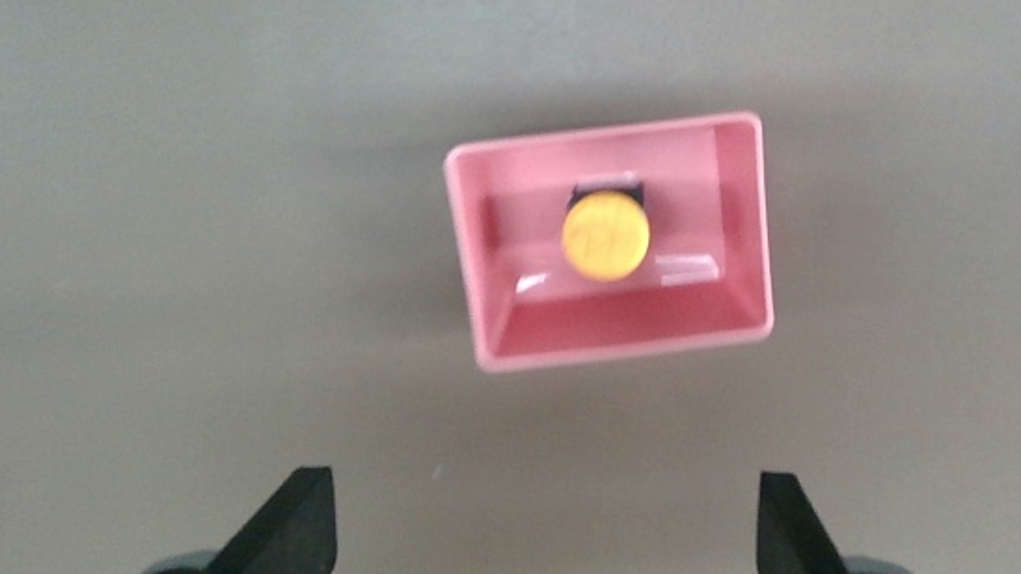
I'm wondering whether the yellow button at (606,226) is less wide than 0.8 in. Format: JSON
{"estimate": false}
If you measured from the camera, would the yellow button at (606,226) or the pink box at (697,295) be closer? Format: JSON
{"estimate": "yellow button"}
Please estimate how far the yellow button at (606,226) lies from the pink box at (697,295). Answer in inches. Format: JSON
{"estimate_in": 3.9}
